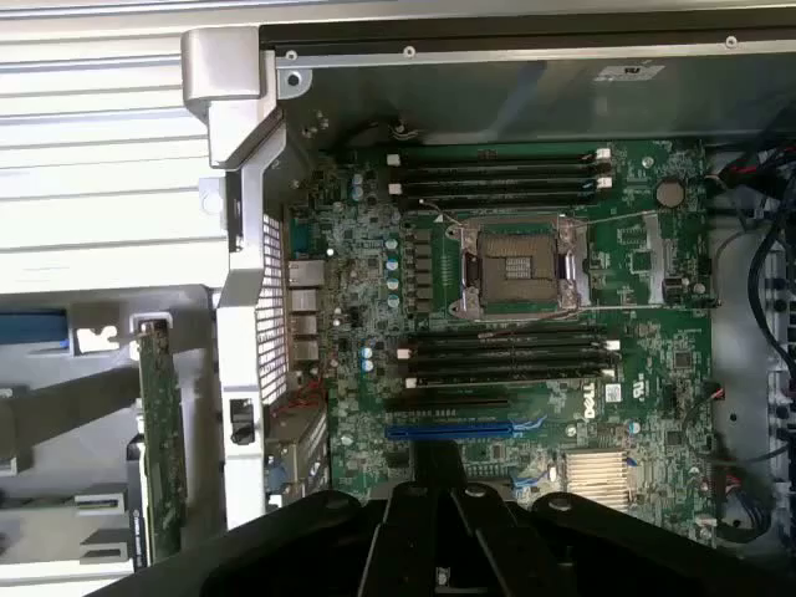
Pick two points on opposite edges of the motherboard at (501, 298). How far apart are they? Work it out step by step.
Actual size ≈ 24.6 cm
Edge pixels: (501, 146), (501, 484)
Size in the image = 484 - 146 = 338 px
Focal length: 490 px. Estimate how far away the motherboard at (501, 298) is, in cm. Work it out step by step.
Distance from the camera = focal length · actual size / size in the image = 490 · 24.6 / 338 = 35.7 cm
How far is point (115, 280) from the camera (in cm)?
37.4
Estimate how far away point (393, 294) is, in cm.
35.4
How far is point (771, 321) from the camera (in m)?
0.36
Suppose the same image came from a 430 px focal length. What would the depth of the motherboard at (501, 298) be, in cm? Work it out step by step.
Distance from the camera = focal length · actual size / size in the image = 430 · 24.6 / 338 = 31.3 cm
